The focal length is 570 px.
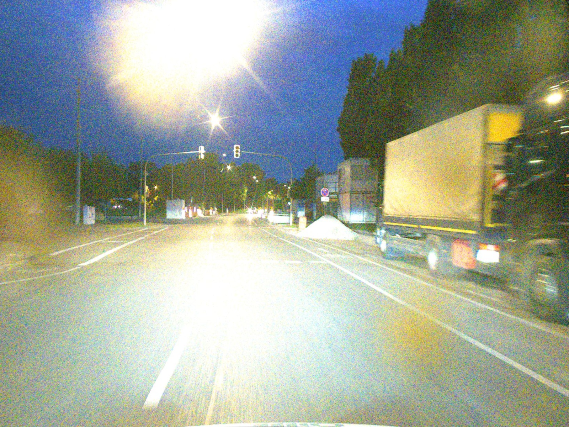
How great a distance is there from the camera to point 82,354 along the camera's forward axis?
620 cm

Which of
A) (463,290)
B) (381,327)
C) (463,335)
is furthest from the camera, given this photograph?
(463,290)

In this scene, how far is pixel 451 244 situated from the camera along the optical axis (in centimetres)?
1384

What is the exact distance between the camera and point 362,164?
49712mm

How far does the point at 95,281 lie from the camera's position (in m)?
12.4

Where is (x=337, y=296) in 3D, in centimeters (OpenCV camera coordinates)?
(95, 142, 1033)

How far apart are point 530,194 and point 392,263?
832cm

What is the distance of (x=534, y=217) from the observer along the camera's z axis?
370 inches

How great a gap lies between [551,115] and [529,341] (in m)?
3.66

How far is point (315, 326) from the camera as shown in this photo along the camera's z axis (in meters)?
7.62

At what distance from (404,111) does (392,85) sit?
9.35ft

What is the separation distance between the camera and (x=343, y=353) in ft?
20.5

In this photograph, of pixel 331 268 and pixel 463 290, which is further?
pixel 331 268

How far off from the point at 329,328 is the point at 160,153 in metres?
42.8

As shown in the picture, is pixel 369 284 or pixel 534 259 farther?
pixel 369 284

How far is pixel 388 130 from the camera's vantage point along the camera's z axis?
132ft

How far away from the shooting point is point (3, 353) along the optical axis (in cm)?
622

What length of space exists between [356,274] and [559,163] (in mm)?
6184

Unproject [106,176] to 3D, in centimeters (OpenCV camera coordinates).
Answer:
(-1714, -337, 5495)

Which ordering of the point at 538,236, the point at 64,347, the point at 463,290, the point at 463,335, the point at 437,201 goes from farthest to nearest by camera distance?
the point at 437,201
the point at 463,290
the point at 538,236
the point at 463,335
the point at 64,347

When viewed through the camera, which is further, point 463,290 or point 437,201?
point 437,201

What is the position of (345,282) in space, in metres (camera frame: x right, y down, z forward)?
(1.31, 1.41, 12.40)

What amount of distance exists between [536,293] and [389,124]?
31.6 meters
